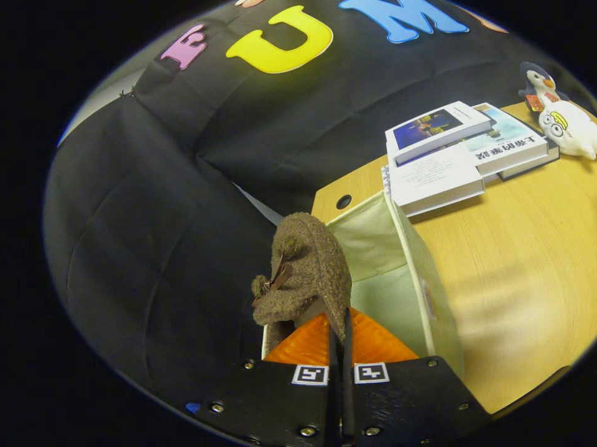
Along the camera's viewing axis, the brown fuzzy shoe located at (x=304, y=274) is 14.3 cm out.
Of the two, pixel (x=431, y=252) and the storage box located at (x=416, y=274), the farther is pixel (x=431, y=252).
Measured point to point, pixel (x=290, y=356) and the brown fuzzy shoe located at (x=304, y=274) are 7.1 cm apart.
